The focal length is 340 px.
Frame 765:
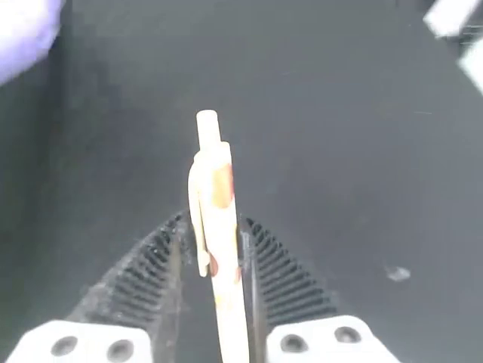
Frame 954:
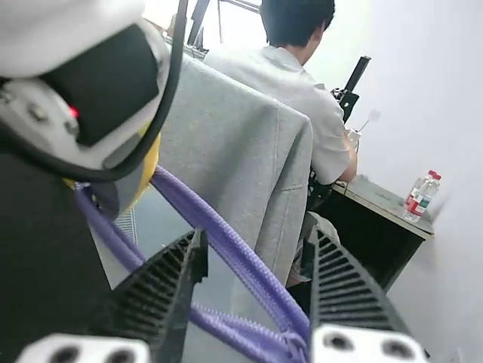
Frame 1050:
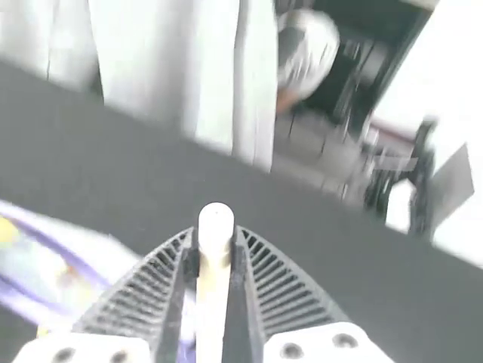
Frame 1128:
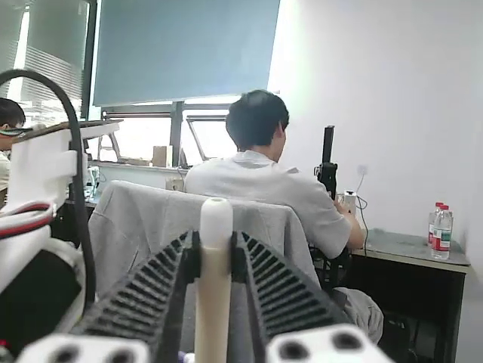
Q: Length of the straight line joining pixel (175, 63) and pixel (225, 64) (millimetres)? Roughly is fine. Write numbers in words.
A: Four hundred seventy-five millimetres
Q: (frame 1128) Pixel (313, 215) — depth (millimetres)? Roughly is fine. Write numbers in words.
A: Eight hundred eighty-three millimetres
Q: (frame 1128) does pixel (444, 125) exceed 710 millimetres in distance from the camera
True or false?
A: True
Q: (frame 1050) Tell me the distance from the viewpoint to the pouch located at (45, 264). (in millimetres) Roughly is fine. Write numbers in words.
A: Three hundred forty-one millimetres
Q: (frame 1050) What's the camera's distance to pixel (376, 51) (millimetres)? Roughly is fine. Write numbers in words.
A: One thousand three hundred seventy-five millimetres
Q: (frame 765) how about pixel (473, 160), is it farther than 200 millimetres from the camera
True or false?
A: True
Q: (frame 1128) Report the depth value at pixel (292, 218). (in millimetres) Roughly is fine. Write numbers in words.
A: Six hundred thirty-six millimetres
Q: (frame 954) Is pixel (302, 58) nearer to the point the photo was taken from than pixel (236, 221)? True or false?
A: False
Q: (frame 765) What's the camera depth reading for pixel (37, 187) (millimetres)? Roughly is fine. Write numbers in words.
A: Two hundred twenty millimetres
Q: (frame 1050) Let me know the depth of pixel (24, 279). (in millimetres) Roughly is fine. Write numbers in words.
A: Three hundred thirty millimetres
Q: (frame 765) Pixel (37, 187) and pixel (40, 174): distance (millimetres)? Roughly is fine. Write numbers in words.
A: Nine millimetres
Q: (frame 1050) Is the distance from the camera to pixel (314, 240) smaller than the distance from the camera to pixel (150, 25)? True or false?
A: True
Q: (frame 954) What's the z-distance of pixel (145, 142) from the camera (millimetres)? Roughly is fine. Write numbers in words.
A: One hundred twenty-four millimetres
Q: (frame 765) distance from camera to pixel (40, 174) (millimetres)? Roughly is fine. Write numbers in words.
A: Two hundred twenty millimetres
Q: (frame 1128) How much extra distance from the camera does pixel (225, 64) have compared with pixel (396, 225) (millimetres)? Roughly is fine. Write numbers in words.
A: Six hundred fifty-eight millimetres
